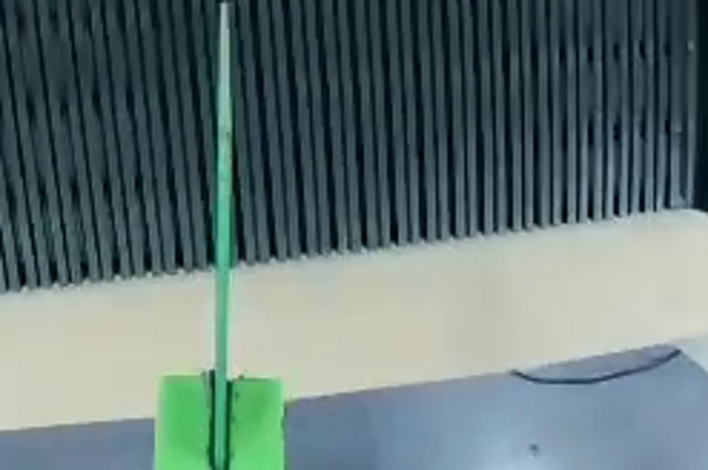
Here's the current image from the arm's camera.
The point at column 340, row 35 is 2.1 cm above the table.
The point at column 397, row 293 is 0.0 cm above the table.
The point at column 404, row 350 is 0.0 cm above the table.
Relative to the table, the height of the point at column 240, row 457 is 39.0 cm.
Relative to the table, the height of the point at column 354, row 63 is 2.1 cm.
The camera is 50.5 cm above the table.
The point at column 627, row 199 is 2.3 cm above the table.
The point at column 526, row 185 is 2.3 cm above the table.
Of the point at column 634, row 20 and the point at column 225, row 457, the point at column 225, row 457 is higher.
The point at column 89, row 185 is 2.1 cm above the table.
